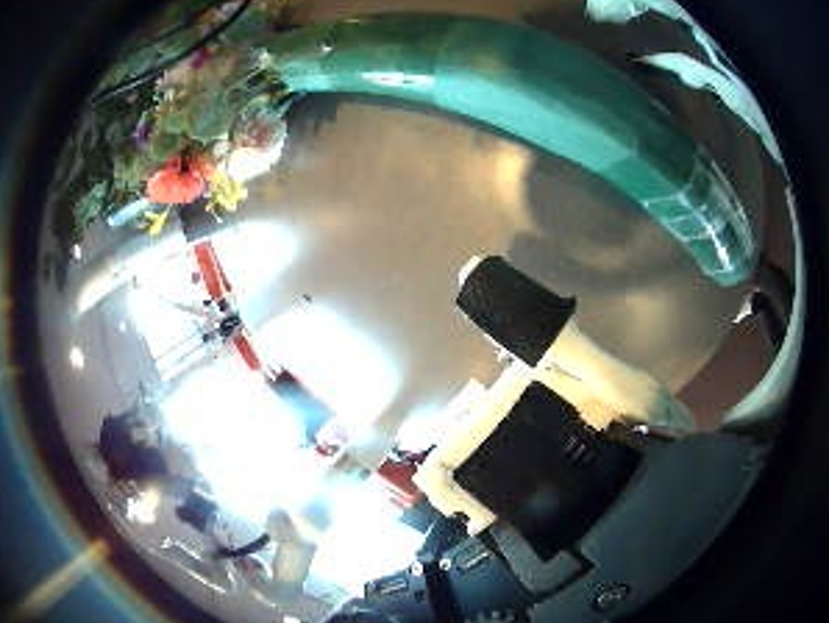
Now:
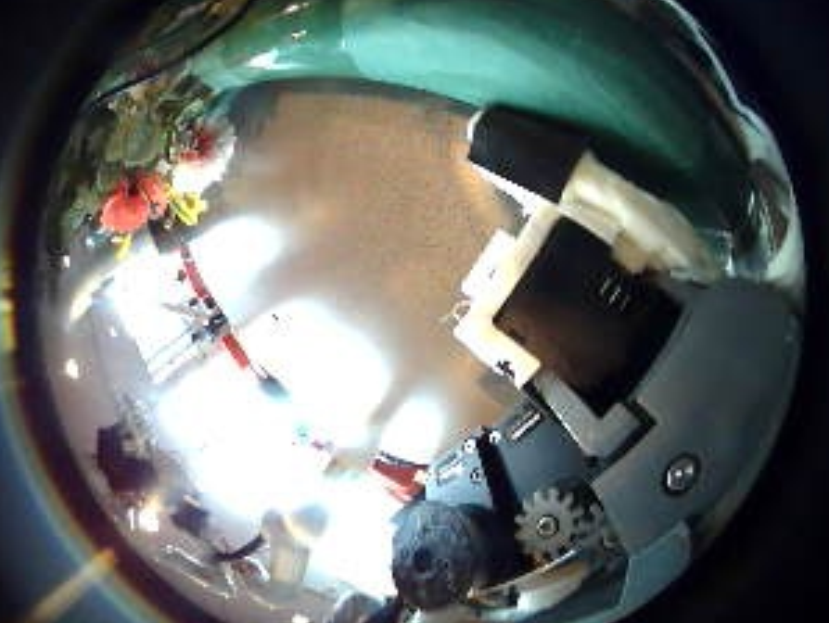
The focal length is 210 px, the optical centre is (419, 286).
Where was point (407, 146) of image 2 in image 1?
[445, 154]
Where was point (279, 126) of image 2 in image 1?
[331, 132]
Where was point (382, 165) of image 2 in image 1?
[425, 168]
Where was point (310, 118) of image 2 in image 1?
[362, 127]
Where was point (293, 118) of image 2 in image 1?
[346, 126]
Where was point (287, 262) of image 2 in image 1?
[327, 250]
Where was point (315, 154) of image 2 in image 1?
[367, 157]
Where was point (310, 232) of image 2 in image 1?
[355, 221]
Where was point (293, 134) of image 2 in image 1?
[345, 140]
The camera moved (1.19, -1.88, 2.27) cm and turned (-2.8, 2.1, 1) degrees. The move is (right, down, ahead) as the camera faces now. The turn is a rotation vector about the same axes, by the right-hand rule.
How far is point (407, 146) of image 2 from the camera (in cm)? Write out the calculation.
In image 1: (445, 154)
Lens distortion: too large to triangulate
Depth: about 6.3 cm
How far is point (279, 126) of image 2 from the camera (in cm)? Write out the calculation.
In image 1: (331, 132)
Lens distortion: too large to triangulate
Depth: about 8.1 cm
